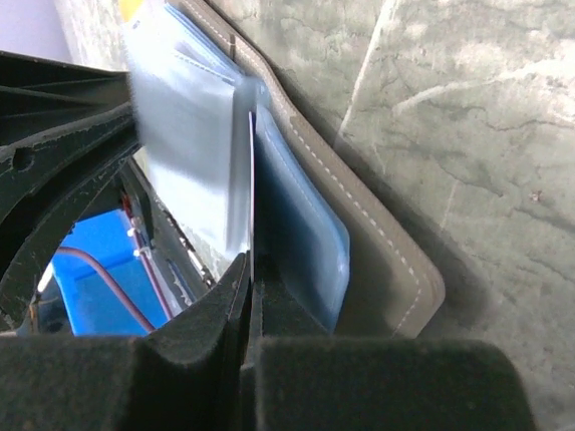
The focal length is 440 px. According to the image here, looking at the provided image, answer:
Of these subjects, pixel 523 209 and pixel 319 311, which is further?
pixel 319 311

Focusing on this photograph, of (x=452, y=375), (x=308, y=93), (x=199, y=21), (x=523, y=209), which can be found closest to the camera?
(x=452, y=375)

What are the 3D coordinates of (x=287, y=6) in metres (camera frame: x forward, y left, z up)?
(0.113, 0.000, 0.055)

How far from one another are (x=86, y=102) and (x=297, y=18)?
0.106m

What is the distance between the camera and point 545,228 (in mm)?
72

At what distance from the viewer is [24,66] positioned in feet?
0.587

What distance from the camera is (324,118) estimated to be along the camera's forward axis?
115 mm

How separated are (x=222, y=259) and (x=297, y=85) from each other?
152 millimetres

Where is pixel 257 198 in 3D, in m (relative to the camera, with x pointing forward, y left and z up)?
(0.150, 0.011, 0.006)

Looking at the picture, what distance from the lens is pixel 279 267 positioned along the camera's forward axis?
0.145m

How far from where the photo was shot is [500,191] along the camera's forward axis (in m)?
0.077

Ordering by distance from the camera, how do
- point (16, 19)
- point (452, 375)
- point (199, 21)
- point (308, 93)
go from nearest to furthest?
point (452, 375) < point (308, 93) < point (199, 21) < point (16, 19)

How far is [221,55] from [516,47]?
10.2 cm

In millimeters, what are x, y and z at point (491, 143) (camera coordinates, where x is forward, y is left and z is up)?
(75, -35, 12)

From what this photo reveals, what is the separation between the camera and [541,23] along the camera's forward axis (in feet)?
0.203

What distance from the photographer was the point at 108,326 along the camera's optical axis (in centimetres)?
56.0

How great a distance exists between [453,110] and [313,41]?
1.74 inches

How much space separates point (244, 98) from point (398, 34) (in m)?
0.067

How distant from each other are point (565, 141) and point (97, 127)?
0.155 metres

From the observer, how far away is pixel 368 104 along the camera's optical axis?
9.9cm

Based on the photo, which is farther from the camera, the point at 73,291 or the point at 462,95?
the point at 73,291

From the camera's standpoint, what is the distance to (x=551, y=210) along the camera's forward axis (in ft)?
0.230

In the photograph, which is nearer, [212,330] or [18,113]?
[212,330]
